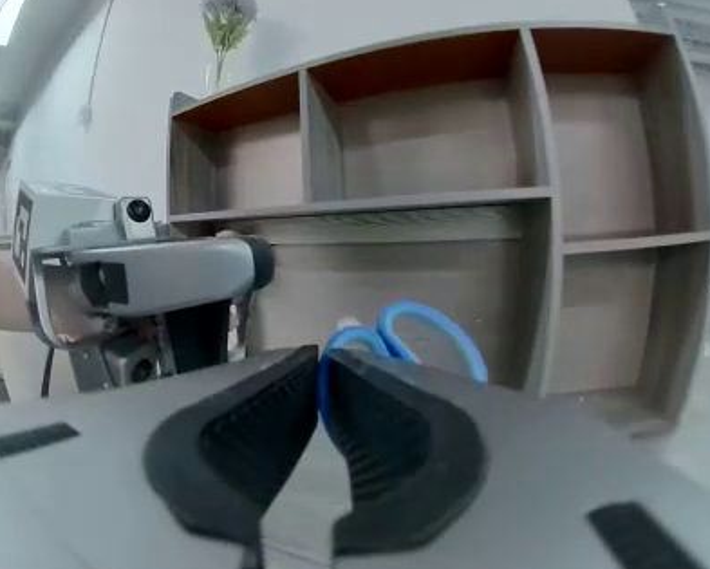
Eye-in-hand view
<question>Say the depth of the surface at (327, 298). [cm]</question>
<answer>approximately 53.2 cm</answer>
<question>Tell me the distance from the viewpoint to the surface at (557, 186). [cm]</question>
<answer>approximately 26.1 cm</answer>
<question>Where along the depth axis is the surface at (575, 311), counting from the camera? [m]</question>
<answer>approximately 0.401 m</answer>
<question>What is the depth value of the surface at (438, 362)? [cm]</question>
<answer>approximately 48.7 cm</answer>
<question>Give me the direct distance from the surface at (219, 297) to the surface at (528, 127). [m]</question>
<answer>approximately 0.404 m</answer>
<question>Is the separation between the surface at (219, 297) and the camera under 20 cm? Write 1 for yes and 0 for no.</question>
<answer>1</answer>
